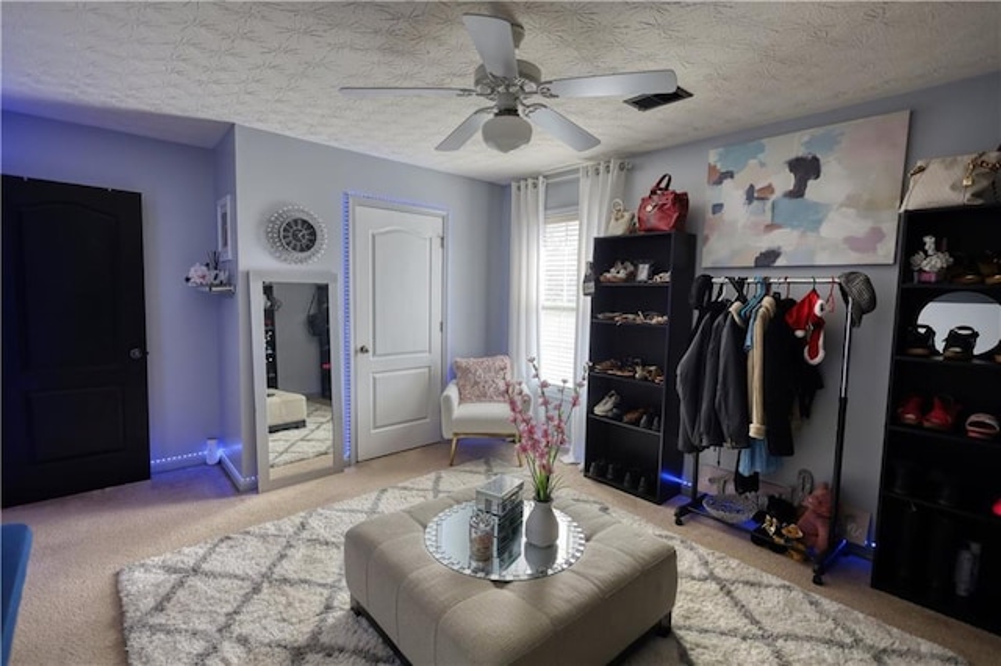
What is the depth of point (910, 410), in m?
2.279
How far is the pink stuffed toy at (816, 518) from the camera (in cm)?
260.0
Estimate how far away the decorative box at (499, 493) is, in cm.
199.4
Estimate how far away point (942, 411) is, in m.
2.211
